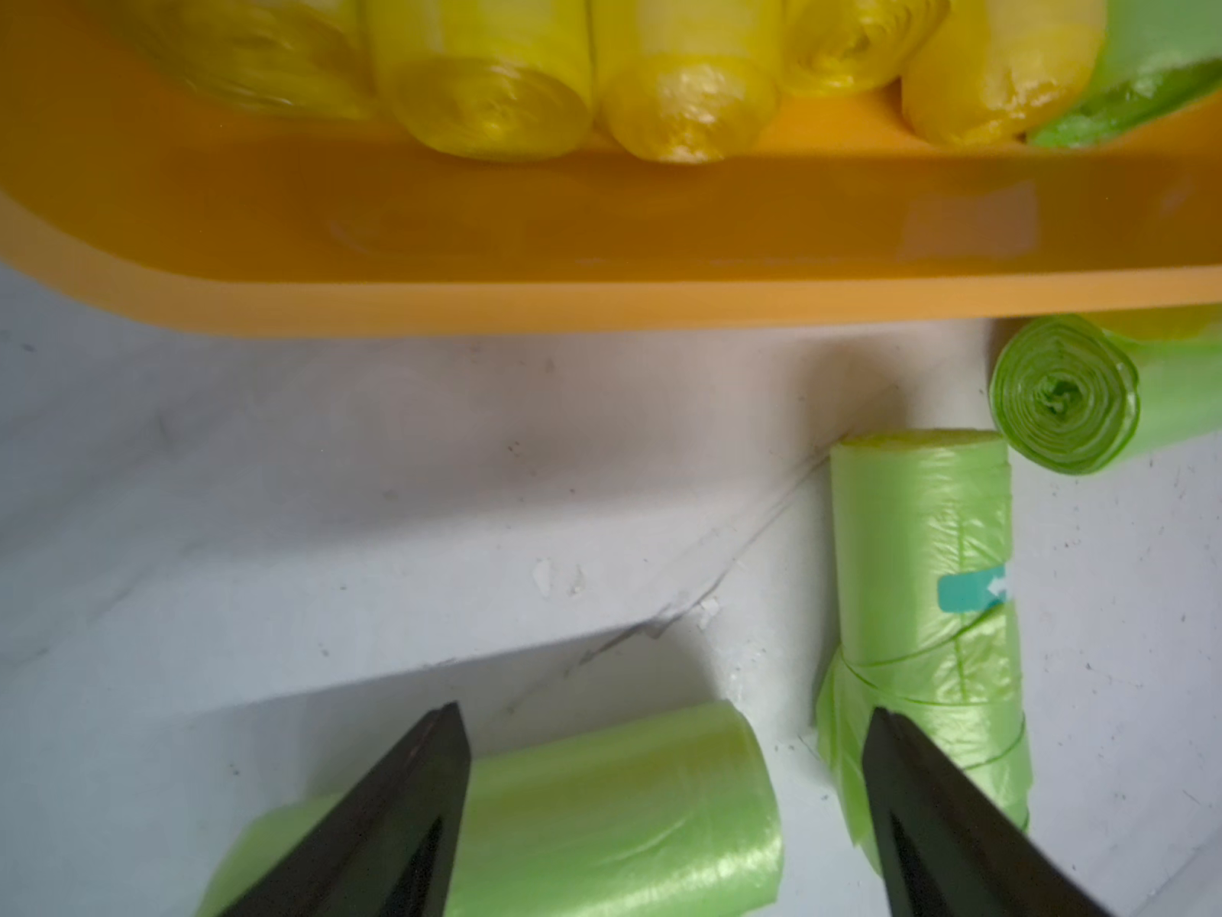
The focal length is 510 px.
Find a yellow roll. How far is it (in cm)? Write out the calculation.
Location: (684, 55)
Opposite edges: (596, 81), (777, 81)
Span in the image = 777 − 596 = 181 px
Physical span ≈ 4.2 cm
Depth = focal length × physical span / span in the image = 510 × 4.2 / 181 = 11.8 cm
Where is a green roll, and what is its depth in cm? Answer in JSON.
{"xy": [923, 485], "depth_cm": 13.9}
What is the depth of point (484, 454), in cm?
15.4
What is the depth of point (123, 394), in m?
0.134
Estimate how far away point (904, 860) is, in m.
0.083
